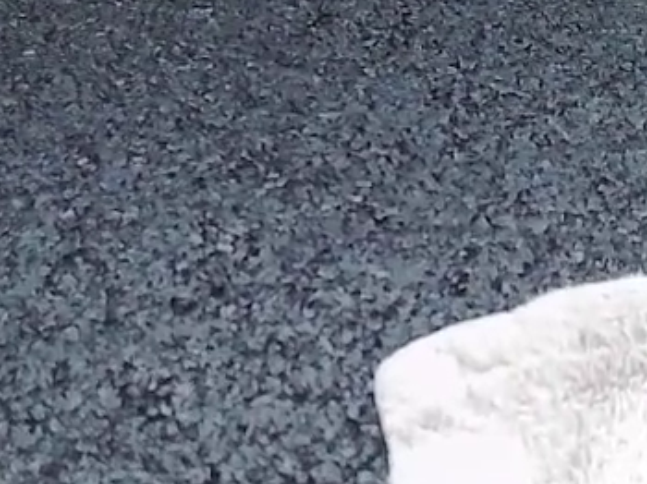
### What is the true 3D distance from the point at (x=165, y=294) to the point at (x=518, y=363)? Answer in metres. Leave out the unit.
0.051

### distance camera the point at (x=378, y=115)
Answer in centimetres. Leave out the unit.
16.0

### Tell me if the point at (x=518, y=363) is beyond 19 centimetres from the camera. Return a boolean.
False

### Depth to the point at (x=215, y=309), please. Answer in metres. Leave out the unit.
0.142

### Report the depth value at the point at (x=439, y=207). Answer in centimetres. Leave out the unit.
15.0

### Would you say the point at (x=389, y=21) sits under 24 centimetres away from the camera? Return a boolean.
True

